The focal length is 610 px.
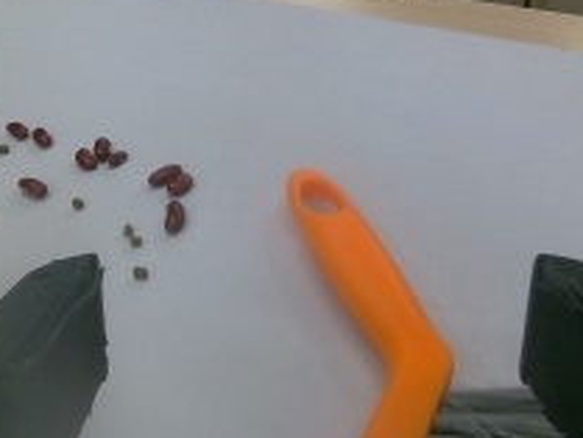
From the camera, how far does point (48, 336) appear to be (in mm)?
72

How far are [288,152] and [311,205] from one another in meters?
0.045

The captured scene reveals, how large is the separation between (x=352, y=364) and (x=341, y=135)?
0.135 metres

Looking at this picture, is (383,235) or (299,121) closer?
(383,235)

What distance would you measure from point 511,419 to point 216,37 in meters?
0.296

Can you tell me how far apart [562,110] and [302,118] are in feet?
0.424

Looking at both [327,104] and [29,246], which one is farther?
[327,104]

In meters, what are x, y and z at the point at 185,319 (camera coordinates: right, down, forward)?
(-0.038, 0.036, 0.213)

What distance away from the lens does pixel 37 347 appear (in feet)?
0.225

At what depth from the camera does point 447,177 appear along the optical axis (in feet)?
0.897

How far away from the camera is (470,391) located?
184 millimetres

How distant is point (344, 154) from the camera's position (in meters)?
0.288

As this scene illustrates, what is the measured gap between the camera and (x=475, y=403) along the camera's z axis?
179mm

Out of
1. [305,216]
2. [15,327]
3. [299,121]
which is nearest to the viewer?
[15,327]

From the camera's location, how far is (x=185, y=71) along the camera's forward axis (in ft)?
1.166

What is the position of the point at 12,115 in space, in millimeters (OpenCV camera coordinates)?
(-152, -56, 325)

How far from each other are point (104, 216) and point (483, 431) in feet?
0.561

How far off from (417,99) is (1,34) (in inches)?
11.01

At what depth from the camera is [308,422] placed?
181 mm

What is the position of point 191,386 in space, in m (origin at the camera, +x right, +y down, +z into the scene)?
(-0.032, 0.054, 0.192)

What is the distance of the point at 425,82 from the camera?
0.337 meters

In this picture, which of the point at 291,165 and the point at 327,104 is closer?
the point at 291,165

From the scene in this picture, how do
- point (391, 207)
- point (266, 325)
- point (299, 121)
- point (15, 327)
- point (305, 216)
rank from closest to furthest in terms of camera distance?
point (15, 327) → point (266, 325) → point (305, 216) → point (391, 207) → point (299, 121)
